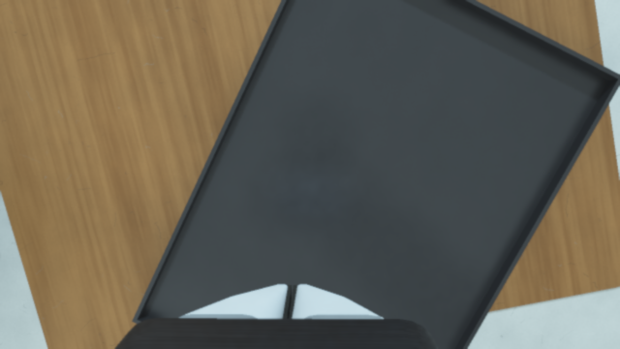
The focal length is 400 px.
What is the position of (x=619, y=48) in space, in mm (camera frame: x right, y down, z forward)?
(174, -71, 226)

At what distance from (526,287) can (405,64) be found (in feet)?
0.50

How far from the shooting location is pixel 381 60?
22.6 cm

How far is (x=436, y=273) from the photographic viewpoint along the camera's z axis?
0.24 m

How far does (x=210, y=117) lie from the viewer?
0.772 ft

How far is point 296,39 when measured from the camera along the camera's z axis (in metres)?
0.23

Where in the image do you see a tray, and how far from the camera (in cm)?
(385, 162), 23.2 cm

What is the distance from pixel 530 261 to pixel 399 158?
10.1 centimetres

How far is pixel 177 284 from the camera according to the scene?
24.4 centimetres

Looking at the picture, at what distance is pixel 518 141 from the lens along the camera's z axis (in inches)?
9.01

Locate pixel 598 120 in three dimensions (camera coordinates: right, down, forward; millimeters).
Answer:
(158, -29, 219)

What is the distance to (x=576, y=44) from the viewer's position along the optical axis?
0.739ft

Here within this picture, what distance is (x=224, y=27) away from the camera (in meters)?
0.23

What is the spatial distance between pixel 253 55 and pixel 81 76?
10.2 centimetres

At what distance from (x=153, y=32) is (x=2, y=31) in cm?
8.9
